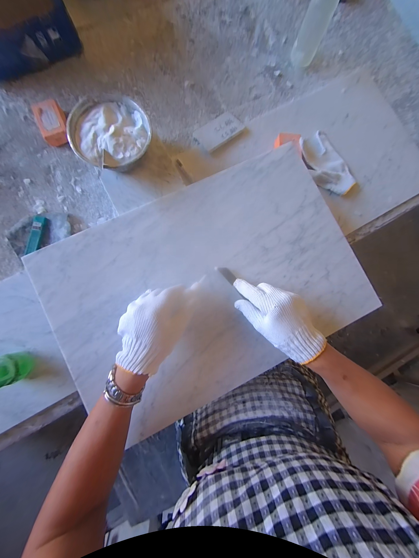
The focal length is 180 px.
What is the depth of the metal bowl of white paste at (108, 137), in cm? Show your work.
Edges: (66, 132), (152, 132)
Real span ≈ 16.7 cm
Apparent span = 152 - 66 = 86 px
Depth = focal length × real span / apparent span = 180 × 16.7 / 86 = 35.0 cm
